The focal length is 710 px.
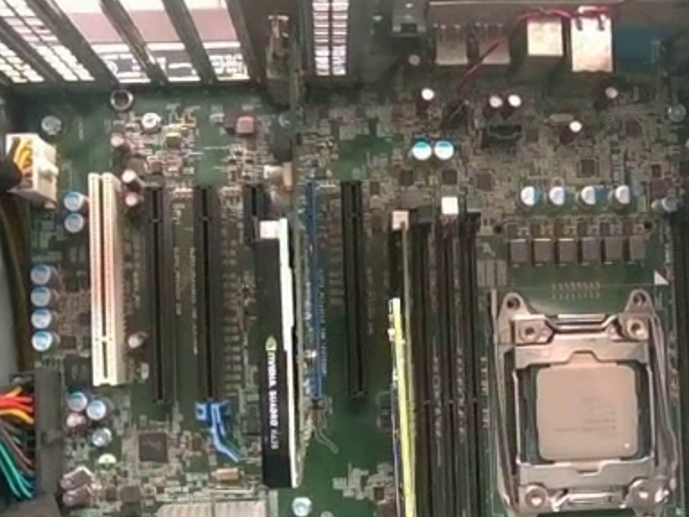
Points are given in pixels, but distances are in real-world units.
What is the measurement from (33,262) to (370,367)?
14.8 centimetres

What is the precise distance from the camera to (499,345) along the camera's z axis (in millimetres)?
300

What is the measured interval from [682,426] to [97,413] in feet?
0.813

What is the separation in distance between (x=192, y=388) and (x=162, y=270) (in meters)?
0.051

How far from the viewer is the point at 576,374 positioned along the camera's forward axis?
0.963 ft

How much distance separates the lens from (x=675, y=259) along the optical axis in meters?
0.306

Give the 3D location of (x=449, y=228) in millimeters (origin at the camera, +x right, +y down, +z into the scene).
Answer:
(44, -12, 301)

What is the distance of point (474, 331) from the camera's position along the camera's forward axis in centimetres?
29.9

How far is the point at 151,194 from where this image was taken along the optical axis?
297 mm

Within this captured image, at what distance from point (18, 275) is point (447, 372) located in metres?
0.181

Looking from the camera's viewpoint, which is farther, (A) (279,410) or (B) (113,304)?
(B) (113,304)

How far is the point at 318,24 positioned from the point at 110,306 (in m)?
0.134

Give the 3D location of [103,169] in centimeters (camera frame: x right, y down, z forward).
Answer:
(-10.2, -3.7, 30.8)

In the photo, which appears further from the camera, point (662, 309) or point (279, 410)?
point (662, 309)

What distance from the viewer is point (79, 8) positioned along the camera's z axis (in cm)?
24.2

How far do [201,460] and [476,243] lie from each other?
0.148 metres

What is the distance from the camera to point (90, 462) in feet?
0.962

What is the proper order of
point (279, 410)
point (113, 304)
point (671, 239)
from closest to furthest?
1. point (279, 410)
2. point (113, 304)
3. point (671, 239)

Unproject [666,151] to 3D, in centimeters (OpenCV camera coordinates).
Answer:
(14.2, -4.7, 31.3)

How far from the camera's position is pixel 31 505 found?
0.249 meters

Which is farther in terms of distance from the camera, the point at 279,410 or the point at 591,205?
the point at 591,205

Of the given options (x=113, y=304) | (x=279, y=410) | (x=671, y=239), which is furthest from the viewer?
(x=671, y=239)

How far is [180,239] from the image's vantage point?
0.305 metres
